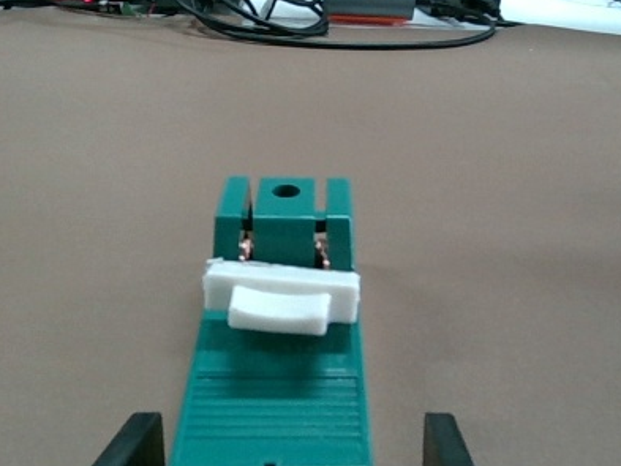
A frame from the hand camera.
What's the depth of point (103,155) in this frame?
32.7 centimeters
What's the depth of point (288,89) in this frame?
42.5 centimeters
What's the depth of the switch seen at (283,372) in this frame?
15.1 centimeters
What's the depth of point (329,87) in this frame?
43.0 centimeters
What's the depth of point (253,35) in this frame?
52.7 centimeters
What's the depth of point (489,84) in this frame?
44.6 centimeters
